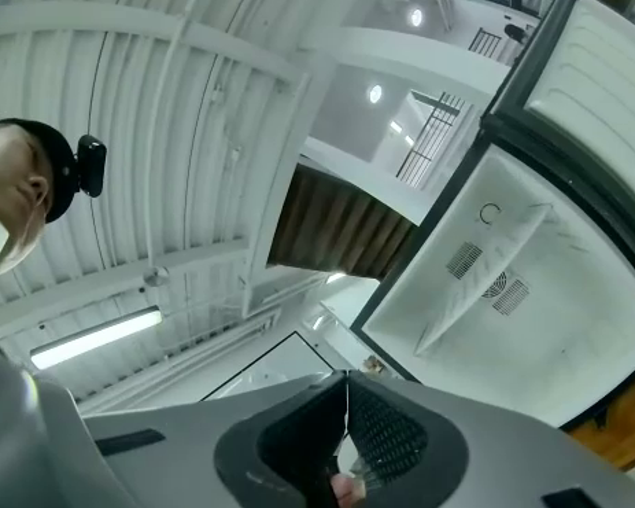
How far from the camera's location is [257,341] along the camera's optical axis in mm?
3349

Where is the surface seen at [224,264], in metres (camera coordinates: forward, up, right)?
(2.337, -0.109, -1.080)

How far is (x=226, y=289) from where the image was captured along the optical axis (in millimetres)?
2589

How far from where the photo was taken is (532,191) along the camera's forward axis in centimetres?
19.3

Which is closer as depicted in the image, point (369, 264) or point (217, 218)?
point (217, 218)

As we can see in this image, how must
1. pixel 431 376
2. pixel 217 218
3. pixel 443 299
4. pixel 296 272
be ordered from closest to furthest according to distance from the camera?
pixel 431 376
pixel 443 299
pixel 217 218
pixel 296 272

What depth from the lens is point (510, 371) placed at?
0.322 m

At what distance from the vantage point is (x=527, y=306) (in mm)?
317

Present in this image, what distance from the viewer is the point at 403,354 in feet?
1.154

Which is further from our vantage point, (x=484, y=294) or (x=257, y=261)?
(x=257, y=261)

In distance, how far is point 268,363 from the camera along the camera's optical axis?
154.0cm

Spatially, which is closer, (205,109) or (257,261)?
(205,109)

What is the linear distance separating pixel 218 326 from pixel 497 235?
3327mm

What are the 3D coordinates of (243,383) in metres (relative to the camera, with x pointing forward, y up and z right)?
(1.376, -0.960, -0.583)

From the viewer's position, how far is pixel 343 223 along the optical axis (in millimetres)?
2771

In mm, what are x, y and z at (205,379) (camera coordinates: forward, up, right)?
(2620, -1804, -1715)

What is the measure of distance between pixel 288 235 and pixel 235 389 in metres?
1.736

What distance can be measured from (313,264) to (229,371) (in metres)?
2.097

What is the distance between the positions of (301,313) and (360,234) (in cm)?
192.6

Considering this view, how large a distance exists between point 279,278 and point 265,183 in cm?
142.5

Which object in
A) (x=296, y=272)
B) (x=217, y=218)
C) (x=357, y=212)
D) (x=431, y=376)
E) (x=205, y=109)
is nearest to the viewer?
(x=431, y=376)

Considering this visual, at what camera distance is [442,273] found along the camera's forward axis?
44.2cm

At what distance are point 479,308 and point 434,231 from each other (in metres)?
0.294
